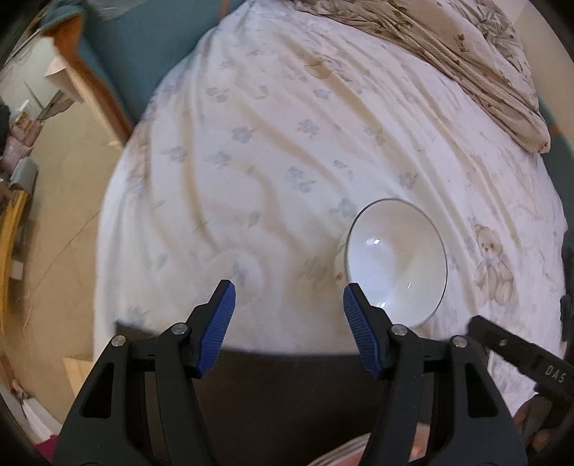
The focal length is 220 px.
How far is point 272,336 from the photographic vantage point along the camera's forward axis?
0.577ft

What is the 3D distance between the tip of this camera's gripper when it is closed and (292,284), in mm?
63

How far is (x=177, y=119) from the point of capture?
212mm

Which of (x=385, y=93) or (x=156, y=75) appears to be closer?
(x=156, y=75)

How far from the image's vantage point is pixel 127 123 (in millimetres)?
201

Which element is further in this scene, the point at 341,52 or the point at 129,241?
the point at 341,52

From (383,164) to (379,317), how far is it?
0.22 meters

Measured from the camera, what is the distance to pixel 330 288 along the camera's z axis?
0.20 meters

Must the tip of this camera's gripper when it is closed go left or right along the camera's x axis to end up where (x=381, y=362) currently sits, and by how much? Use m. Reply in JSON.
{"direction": "right", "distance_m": 0.033}

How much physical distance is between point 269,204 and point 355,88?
24.4 centimetres

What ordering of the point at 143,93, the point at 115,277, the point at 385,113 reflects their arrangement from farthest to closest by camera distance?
1. the point at 385,113
2. the point at 143,93
3. the point at 115,277

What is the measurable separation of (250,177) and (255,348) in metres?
0.16

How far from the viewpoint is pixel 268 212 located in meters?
0.21

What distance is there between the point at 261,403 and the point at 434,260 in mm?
209

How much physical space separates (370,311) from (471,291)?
0.25 m

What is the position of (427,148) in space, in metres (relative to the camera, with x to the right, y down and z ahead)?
(0.208, -0.123, 0.268)

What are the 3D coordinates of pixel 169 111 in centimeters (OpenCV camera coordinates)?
(-14.6, -14.6, 21.2)

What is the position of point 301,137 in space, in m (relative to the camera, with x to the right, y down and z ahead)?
(0.014, -0.107, 0.238)

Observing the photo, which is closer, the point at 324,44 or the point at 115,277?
the point at 115,277

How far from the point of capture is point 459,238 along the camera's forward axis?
234mm

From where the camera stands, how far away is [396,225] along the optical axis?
19.4cm

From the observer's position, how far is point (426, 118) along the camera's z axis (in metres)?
0.30

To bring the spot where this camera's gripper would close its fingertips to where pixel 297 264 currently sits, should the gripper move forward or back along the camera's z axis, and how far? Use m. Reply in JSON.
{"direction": "forward", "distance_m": 0.067}

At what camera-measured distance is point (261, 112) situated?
237 mm

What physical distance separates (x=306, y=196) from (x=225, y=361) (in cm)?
17.4

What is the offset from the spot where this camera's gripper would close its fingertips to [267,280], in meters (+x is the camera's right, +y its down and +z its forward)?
(-0.018, 0.009, 0.059)

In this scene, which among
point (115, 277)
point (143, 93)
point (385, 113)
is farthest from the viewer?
point (385, 113)
